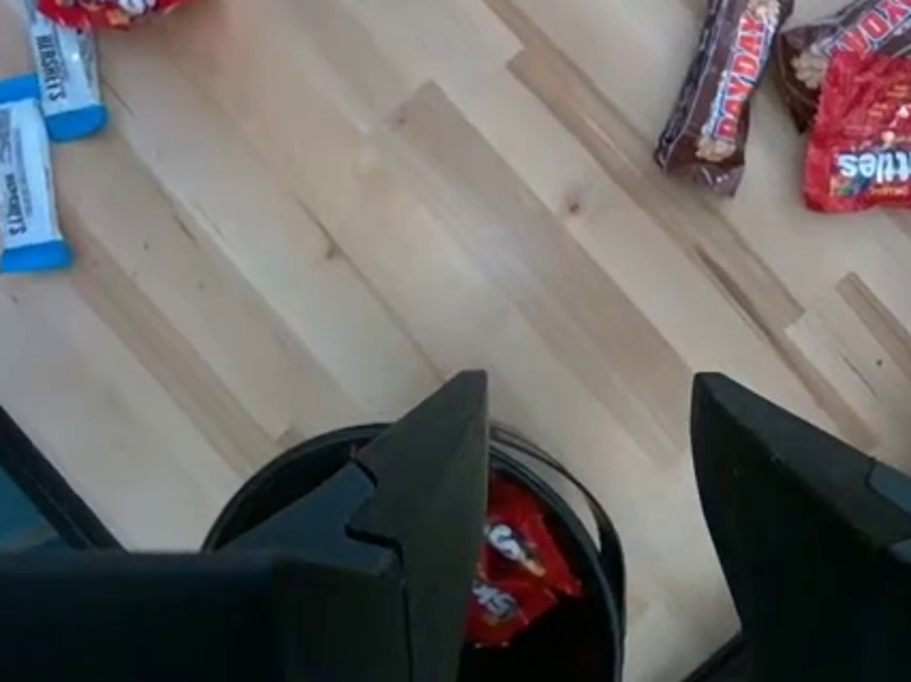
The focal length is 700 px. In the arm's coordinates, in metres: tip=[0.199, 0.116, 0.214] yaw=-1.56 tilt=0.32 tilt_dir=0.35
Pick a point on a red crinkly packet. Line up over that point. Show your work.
Red crinkly packet: at (894, 133)
Spot straight below the gripper: (615, 304)
Error right in the image ≈ 0.125 m
Error up in the image ≈ 0.079 m
Image right, in the arm's axes = (cos(yaw), sin(yaw)) = (cos(-1.56), sin(-1.56)) = (0.011, -1.000)
Image up, in the arm's axes = (-sin(yaw), cos(yaw)) = (1.000, 0.011)
Move = error right · image right + error up · image up = 0.125 · (0.011, -1.000) + 0.079 · (1.000, 0.011) = (0.080, -0.124) m
Goal = tip + move = (0.199, 0.116) + (0.080, -0.124) = (0.279, -0.008) m
Distance to move = √(0.080² + (-0.124)²) = 0.148 m
Lined up before the move (within 0.02 m)? 0.148 ≥ 0.02, so no
